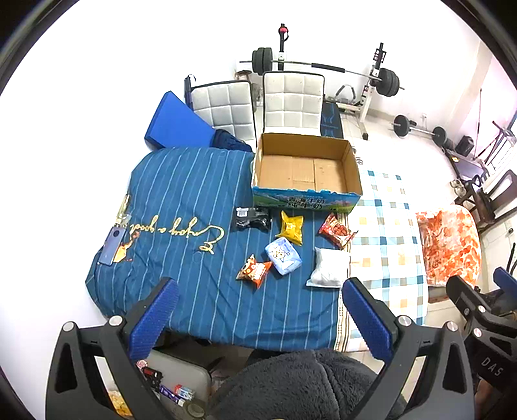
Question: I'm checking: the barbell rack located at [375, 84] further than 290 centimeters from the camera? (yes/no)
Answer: No

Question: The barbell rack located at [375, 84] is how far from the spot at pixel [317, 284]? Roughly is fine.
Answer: My estimate is 210 centimeters.

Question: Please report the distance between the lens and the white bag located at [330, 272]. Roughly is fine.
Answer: Somewhere near 50 centimeters.

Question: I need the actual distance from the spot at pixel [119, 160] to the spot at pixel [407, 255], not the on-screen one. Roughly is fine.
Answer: It comes to 113 centimeters.

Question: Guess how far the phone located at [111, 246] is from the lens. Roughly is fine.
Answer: 57 centimeters.

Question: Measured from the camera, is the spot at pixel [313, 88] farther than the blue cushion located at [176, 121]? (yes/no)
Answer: Yes

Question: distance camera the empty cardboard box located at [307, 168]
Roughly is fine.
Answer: It's about 72 centimeters away.

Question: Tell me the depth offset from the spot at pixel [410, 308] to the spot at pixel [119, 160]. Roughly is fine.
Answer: 16 centimeters behind.

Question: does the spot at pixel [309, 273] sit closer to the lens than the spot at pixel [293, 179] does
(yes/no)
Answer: Yes

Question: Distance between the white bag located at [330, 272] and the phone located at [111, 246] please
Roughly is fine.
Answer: That's roughly 74 centimeters.

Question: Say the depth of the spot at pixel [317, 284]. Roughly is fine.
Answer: The depth is 51 centimeters.

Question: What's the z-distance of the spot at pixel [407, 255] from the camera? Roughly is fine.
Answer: 54 centimeters from the camera.

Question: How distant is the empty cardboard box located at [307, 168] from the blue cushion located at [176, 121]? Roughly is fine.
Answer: Estimated: 69 centimeters.

